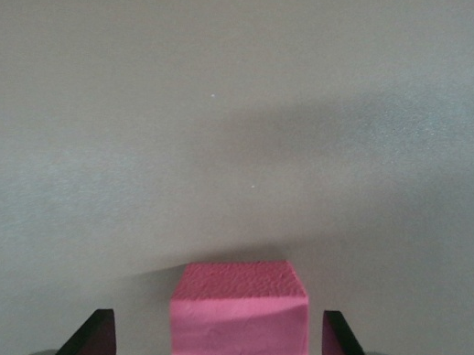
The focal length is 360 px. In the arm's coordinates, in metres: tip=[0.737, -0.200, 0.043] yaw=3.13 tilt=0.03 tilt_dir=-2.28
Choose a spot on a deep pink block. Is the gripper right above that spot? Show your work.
Deep pink block: at (239, 314)
Spot straight below the gripper: (218, 331)
Offset right in the image: about 0.010 m
Offset up in the image: about 0.013 m
Image right, in the arm's axes = (cos(yaw), sin(yaw)) = (cos(3.13), sin(3.13)) = (-1.000, 0.012)
Image up, in the arm's axes = (-sin(yaw), cos(yaw)) = (-0.012, -1.000)
Move = offset right * image right + offset up * image up = 0.010 * (-1.000, 0.012) + 0.013 * (-0.012, -1.000) = (-0.010, -0.013) m
New position = tip + move = (0.737, -0.200) + (-0.010, -0.013) = (0.727, -0.213) m
Length of the move = sqrt((-0.010)^2 + (-0.013)^2) = 0.016 m
Lined up (within 0.02 m)? 0.016 < 0.02, so yes
